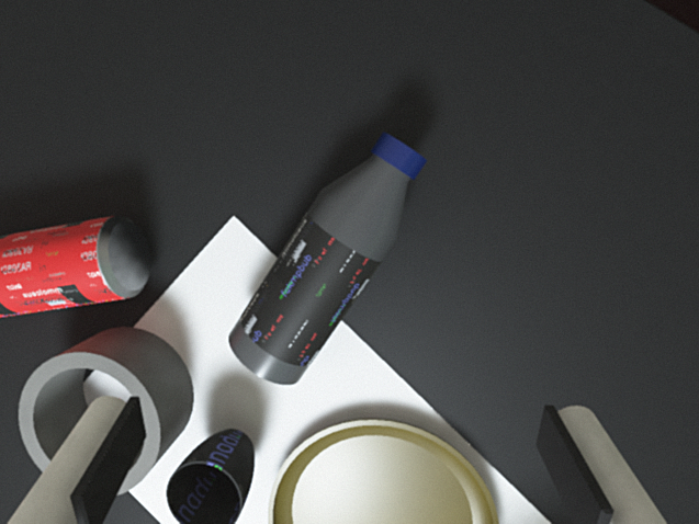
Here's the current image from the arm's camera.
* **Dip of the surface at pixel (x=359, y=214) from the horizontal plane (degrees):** 23 deg
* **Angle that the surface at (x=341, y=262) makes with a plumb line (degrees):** 75 deg
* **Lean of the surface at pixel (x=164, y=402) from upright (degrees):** 0 deg
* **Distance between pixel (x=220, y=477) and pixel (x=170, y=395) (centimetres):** 7.6 centimetres
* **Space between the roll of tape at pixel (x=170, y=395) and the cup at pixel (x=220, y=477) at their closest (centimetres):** 1.3 centimetres
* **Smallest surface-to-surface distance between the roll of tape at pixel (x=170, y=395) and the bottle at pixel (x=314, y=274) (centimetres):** 5.7 centimetres
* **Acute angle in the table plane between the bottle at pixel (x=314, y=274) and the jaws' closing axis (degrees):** 57 deg
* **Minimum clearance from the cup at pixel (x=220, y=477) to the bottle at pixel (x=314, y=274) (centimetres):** 6.3 centimetres
